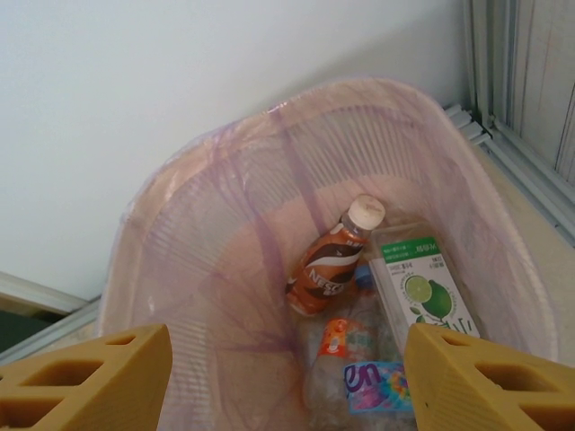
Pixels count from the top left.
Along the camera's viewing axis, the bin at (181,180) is 11 inches out.
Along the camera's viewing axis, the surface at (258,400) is 13 inches out.
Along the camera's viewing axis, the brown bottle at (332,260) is 14 inches out.
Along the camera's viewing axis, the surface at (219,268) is 14 inches out.
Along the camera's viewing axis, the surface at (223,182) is 12 inches out.
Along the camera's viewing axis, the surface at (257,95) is 21 inches out.
